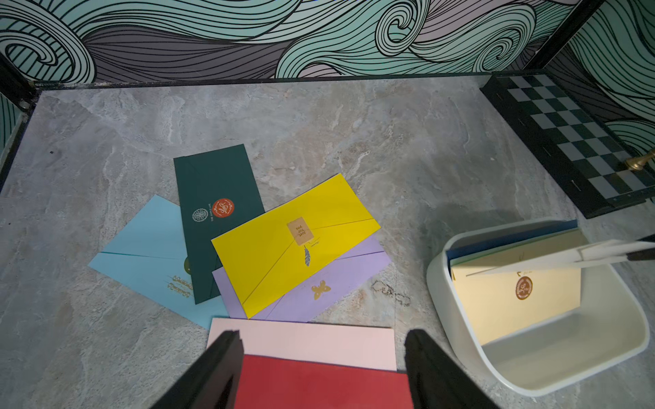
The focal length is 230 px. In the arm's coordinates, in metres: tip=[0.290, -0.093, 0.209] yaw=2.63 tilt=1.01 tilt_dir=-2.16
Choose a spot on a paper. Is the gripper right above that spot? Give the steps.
Paper: at (362, 347)
Going straight down, the gripper lands at: (302, 347)
Error right in the picture ≈ 0.073 m
Error up in the picture ≈ 0.000 m
Picture right, in the arm's axes = (cos(yaw), sin(yaw)) = (cos(2.63), sin(2.63)) = (-0.872, 0.490)
Picture up, in the arm's axes = (-sin(yaw), cos(yaw)) = (-0.490, -0.872)
Move = error right · picture right + error up · picture up = 0.073 · (-0.872, 0.490) + 0.000 · (-0.490, -0.872) = (-0.064, 0.036) m
Goal = tip + move = (0.290, -0.093) + (-0.064, 0.036) = (0.226, -0.057) m
Length of the move = √((-0.064)² + 0.036²) = 0.073 m
Lined up (within 0.02 m)? 0.073 ≥ 0.02, so no
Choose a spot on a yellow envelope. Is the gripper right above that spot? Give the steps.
Yellow envelope: at (278, 249)
Going straight down, the gripper lands at: (302, 347)
Error right in the picture ≈ -0.038 m
Error up in the picture ≈ 0.111 m
Picture right, in the arm's axes = (cos(yaw), sin(yaw)) = (cos(2.63), sin(2.63)) = (-0.872, 0.490)
Picture up, in the arm's axes = (-sin(yaw), cos(yaw)) = (-0.490, -0.872)
Move = error right · picture right + error up · picture up = -0.038 · (-0.872, 0.490) + 0.111 · (-0.490, -0.872) = (-0.021, -0.115) m
Goal = tip + move = (0.290, -0.093) + (-0.021, -0.115) = (0.269, -0.208) m
Length of the move = √((-0.021)² + (-0.115)²) = 0.117 m
Lined up (within 0.02 m)? 0.117 ≥ 0.02, so no
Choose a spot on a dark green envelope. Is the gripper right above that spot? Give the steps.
Dark green envelope: at (215, 176)
Going straight down, the gripper lands at: (302, 347)
Error right in the picture ≈ -0.145 m
Error up in the picture ≈ 0.218 m
Picture right, in the arm's axes = (cos(yaw), sin(yaw)) = (cos(2.63), sin(2.63)) = (-0.872, 0.490)
Picture up, in the arm's axes = (-sin(yaw), cos(yaw)) = (-0.490, -0.872)
Move = error right · picture right + error up · picture up = -0.145 · (-0.872, 0.490) + 0.218 · (-0.490, -0.872) = (0.020, -0.261) m
Goal = tip + move = (0.290, -0.093) + (0.020, -0.261) = (0.310, -0.354) m
Length of the move = √(0.020² + (-0.261)²) = 0.262 m
Lined up (within 0.02 m)? 0.262 ≥ 0.02, so no
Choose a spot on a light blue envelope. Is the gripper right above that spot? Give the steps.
Light blue envelope: at (142, 259)
Going straight down, the gripper lands at: (302, 347)
Error right in the picture ≈ -0.214 m
Error up in the picture ≈ 0.095 m
Picture right, in the arm's axes = (cos(yaw), sin(yaw)) = (cos(2.63), sin(2.63)) = (-0.872, 0.490)
Picture up, in the arm's axes = (-sin(yaw), cos(yaw)) = (-0.490, -0.872)
Move = error right · picture right + error up · picture up = -0.214 · (-0.872, 0.490) + 0.095 · (-0.490, -0.872) = (0.140, -0.188) m
Goal = tip + move = (0.290, -0.093) + (0.140, -0.188) = (0.430, -0.281) m
Length of the move = √(0.140² + (-0.188)²) = 0.234 m
Lined up (within 0.02 m)? 0.234 ≥ 0.02, so no
